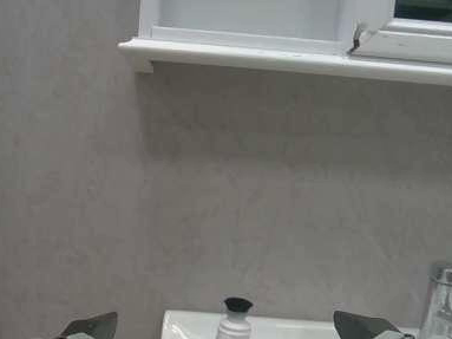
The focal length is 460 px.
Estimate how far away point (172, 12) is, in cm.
68.4
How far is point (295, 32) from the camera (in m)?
0.684
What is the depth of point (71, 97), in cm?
69.9
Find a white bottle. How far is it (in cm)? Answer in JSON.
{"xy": [233, 334], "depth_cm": 52.0}
